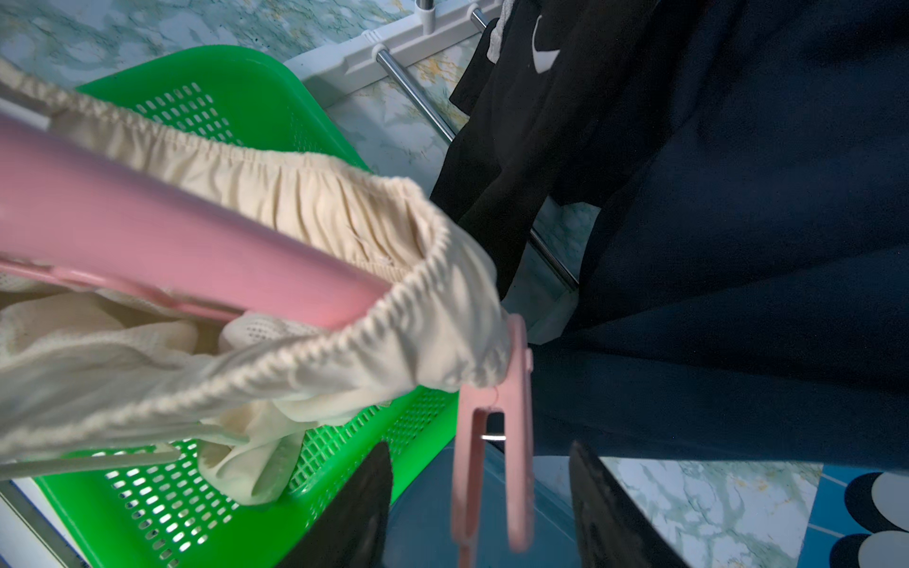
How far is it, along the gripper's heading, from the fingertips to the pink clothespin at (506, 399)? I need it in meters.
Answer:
0.007 meters.
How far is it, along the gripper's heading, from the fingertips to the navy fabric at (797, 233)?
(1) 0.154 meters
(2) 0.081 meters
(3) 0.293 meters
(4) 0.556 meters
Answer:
2
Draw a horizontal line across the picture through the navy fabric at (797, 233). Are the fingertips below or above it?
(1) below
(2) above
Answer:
1
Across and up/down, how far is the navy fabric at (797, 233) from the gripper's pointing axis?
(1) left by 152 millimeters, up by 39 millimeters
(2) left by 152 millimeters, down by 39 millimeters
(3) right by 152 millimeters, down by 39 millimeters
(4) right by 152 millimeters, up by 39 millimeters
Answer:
4
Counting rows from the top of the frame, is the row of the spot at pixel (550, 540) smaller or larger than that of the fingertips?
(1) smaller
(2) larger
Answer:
2
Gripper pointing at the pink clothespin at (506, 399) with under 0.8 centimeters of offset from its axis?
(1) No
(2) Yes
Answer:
1
